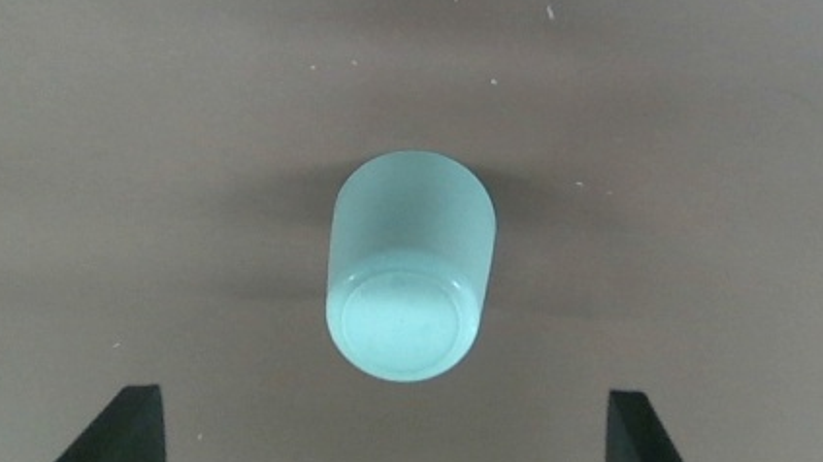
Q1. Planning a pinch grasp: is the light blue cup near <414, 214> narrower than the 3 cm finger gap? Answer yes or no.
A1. No

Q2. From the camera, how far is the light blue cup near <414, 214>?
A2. ~11.7 in

